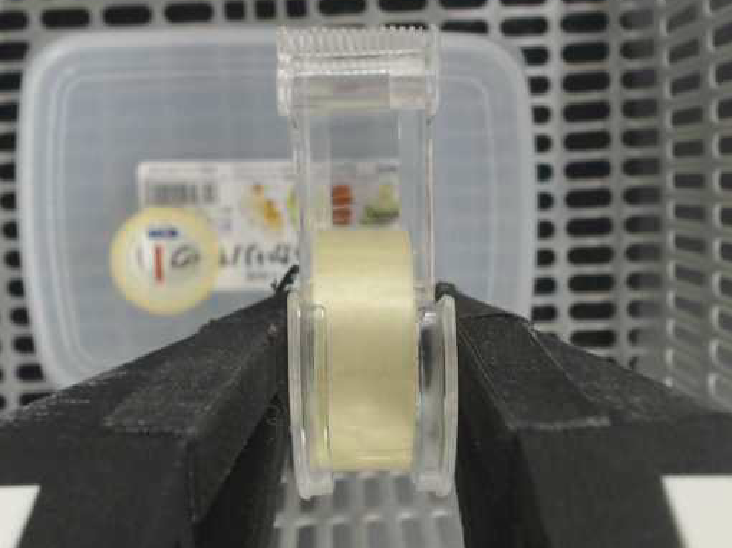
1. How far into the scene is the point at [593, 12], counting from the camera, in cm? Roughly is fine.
45 cm
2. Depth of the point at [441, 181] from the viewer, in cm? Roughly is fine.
38 cm
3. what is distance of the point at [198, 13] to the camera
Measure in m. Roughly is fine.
0.44 m
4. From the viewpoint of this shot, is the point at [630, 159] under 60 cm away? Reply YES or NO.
YES
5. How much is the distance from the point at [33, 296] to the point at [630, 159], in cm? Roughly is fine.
29 cm
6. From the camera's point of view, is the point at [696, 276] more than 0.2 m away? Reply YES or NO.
YES
